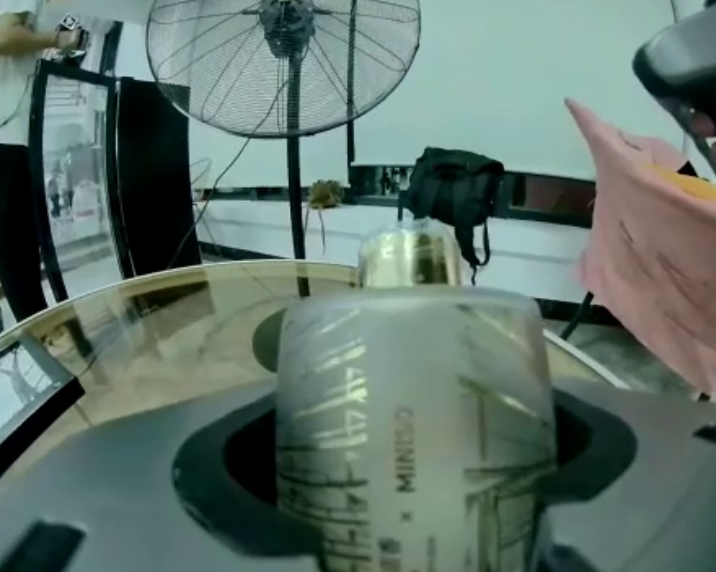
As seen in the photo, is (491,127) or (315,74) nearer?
(315,74)

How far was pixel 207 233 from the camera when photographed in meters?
1.83

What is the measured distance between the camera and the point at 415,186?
98.4cm

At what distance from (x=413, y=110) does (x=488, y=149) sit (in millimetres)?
431

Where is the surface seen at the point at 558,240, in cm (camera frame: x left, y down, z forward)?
(-85.3, -17.5, 82.2)

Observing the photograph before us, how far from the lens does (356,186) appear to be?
4.633 ft

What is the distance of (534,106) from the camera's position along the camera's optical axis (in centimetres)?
73.2

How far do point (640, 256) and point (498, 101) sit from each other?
0.92 m

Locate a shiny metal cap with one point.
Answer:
(410, 258)

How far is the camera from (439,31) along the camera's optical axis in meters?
0.77

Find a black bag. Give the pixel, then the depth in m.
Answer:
(454, 189), 0.875 m

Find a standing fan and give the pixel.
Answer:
[284,10]

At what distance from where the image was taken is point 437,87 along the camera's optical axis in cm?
90.6

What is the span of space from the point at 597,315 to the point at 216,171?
2653mm

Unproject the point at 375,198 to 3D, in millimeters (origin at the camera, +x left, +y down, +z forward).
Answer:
(-95, -516, 1385)

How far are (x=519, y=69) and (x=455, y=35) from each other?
361 mm

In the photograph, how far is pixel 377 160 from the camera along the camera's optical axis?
122.2 centimetres

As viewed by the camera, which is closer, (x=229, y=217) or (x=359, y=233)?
(x=359, y=233)

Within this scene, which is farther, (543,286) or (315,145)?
(315,145)

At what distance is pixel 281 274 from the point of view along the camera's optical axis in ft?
1.10
